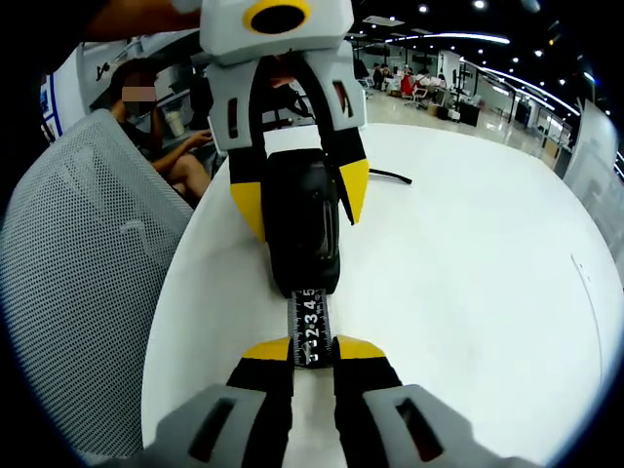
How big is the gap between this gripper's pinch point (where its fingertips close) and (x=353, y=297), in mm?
37

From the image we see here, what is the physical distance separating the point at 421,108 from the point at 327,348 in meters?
4.909

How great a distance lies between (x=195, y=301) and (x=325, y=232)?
0.126 m

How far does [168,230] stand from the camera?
204 mm

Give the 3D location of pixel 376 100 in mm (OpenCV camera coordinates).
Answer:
(1341, -3050, 3596)

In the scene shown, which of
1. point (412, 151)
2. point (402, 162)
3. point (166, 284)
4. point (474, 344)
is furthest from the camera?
point (412, 151)

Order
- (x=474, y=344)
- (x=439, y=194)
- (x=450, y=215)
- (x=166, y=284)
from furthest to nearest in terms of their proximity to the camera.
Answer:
(x=439, y=194) > (x=450, y=215) > (x=166, y=284) > (x=474, y=344)

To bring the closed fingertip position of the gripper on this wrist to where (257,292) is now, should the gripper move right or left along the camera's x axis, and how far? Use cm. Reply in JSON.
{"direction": "left", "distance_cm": 4.9}

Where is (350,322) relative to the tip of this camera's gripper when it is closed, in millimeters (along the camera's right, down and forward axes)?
(20, -5, 8)

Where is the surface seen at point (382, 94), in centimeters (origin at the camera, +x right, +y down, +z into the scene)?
(169.7, -369.7, 402.7)

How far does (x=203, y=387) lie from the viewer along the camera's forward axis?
0.101 metres

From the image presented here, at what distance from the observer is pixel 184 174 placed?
2.450ft

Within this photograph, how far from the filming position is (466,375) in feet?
0.300

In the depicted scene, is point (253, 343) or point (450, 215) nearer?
point (253, 343)

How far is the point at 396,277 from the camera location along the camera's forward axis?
0.505ft

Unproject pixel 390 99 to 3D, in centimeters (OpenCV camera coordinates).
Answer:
(172.5, -323.3, 369.2)

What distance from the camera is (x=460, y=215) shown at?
19.7 cm

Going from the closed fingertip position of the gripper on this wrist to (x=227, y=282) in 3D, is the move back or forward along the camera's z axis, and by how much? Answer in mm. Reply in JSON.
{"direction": "forward", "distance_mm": 35}

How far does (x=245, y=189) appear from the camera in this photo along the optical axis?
12.5 centimetres

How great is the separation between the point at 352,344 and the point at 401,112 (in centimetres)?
410.8

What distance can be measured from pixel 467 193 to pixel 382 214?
151mm

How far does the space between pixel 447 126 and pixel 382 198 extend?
3842mm

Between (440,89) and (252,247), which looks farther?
(440,89)

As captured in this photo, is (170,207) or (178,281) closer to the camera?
(178,281)

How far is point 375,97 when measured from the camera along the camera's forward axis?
3.848m

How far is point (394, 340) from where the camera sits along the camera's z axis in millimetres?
121

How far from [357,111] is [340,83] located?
22 mm
